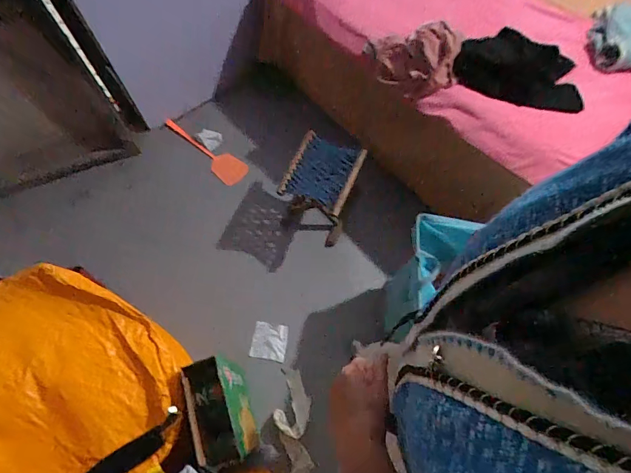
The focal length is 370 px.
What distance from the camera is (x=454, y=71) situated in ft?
3.743

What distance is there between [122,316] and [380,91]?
1007 mm

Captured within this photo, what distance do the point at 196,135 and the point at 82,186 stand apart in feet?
1.717

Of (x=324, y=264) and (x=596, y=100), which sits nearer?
(x=596, y=100)

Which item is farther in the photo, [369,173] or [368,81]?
[369,173]

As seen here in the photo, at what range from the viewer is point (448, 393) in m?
0.256

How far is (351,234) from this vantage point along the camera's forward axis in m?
1.551

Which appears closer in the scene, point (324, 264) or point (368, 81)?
point (368, 81)

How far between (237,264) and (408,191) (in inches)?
32.97

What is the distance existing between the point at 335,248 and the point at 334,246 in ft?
0.047

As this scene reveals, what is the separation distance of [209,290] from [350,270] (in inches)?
27.35

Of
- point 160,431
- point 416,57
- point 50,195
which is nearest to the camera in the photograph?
point 160,431

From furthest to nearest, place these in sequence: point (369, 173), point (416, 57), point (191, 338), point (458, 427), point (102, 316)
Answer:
point (191, 338) > point (369, 173) > point (416, 57) > point (102, 316) > point (458, 427)

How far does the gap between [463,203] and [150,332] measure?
1270 mm

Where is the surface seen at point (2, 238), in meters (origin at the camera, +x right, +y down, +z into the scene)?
(-1.266, 0.006, 1.497)

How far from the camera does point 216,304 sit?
1.811m

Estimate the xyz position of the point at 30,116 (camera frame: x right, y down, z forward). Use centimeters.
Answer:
(-100.9, -42.6, 131.1)

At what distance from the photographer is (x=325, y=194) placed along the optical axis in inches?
53.36

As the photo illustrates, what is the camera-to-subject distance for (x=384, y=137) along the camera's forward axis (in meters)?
1.274

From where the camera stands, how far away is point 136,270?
1.770 m

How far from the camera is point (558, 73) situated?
1.178m

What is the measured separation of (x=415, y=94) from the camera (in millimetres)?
1182

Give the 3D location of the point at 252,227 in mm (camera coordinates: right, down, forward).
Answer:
(-258, -36, 1510)
